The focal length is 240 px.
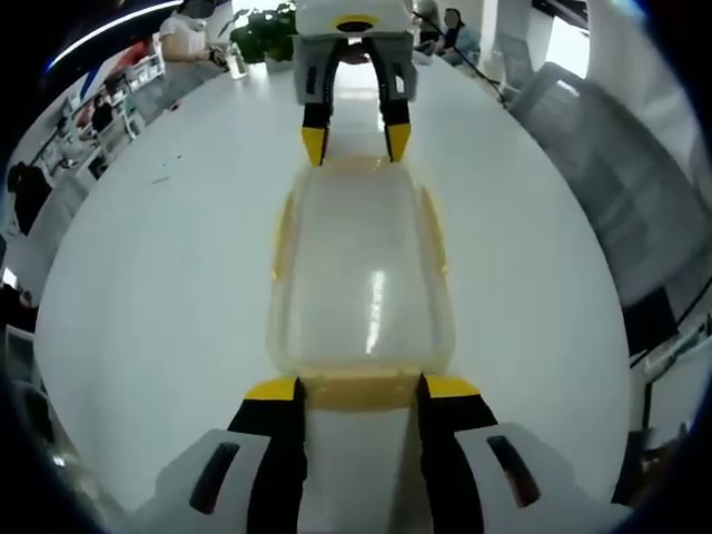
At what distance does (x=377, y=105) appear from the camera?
30.0cm

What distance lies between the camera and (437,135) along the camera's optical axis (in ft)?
0.82

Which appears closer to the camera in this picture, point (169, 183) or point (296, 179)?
point (296, 179)

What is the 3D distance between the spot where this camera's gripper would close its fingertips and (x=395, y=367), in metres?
0.02

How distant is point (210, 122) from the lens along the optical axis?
0.33 m

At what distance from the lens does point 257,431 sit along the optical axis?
0.06 metres

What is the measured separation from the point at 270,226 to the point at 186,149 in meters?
0.30

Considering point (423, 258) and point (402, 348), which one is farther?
point (423, 258)

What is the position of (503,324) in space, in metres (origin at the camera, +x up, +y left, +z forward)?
(-0.038, -0.095, 0.135)

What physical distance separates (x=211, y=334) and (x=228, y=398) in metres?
0.05

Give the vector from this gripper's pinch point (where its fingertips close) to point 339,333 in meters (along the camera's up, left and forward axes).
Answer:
(0.012, 0.010, 0.011)

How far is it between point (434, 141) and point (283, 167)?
6.85 inches

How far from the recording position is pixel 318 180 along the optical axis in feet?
0.67

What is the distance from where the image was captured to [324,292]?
0.487ft

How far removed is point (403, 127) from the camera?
6.66 inches

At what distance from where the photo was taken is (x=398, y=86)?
0.476ft

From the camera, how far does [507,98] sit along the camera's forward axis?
343mm

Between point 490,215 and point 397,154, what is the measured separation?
9.7cm

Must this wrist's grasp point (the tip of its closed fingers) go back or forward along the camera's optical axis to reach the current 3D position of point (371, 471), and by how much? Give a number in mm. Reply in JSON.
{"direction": "back", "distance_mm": 30}

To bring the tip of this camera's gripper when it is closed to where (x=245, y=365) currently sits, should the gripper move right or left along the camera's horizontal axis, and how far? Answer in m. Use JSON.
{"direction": "left", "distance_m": 0.070}

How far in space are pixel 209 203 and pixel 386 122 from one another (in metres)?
0.19

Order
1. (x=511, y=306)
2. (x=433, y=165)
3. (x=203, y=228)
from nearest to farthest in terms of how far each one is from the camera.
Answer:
(x=511, y=306) → (x=203, y=228) → (x=433, y=165)

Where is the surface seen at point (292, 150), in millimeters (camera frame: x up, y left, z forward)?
(133, 79, 236)

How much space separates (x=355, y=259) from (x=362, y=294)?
0.03m

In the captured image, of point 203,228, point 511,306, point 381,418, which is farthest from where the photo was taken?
point 203,228

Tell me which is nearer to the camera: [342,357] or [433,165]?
[342,357]

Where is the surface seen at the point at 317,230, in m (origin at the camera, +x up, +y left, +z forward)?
(0.028, 0.033, 0.173)
